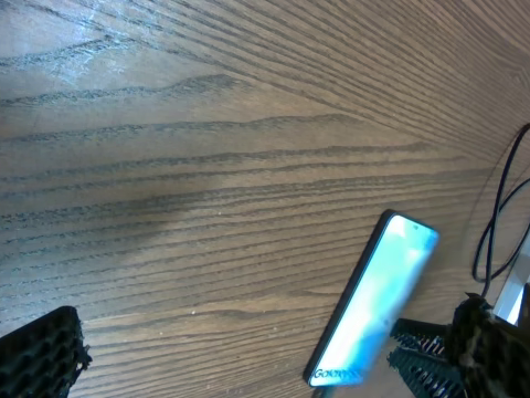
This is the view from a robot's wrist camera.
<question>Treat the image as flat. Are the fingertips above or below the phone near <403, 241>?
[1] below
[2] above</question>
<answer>1</answer>
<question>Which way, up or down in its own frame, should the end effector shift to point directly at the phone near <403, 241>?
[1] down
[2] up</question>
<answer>1</answer>
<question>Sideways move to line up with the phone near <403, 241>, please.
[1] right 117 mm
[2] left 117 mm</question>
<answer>1</answer>
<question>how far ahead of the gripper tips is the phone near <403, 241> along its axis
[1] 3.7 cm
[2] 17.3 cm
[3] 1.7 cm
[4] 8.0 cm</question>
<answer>2</answer>
